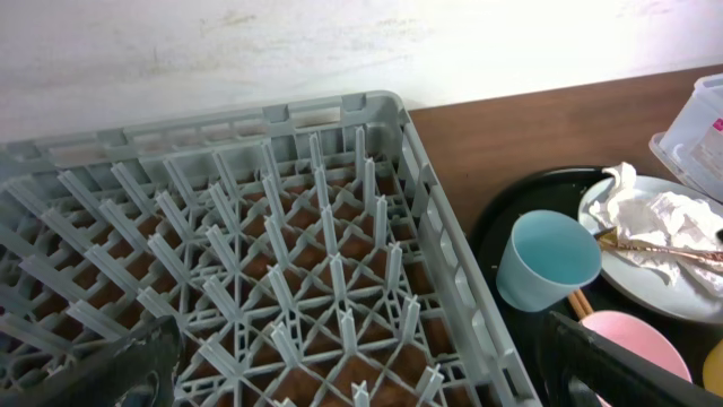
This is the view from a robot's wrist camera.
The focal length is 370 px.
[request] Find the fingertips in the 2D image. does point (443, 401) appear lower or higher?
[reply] Lower.
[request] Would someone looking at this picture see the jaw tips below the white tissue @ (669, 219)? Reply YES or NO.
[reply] YES.
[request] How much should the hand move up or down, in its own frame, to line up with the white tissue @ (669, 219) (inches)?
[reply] Down by 4.4 inches.
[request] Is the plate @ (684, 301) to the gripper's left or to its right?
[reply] Right.
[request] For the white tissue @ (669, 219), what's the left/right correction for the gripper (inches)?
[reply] Right by 12.8 inches.
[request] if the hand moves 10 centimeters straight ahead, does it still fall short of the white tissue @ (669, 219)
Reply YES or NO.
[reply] YES.
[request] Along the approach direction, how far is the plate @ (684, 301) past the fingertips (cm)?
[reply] 22.1 centimeters.
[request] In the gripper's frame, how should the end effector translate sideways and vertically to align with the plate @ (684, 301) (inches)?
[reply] Right by 13.0 inches, then down by 7.1 inches.
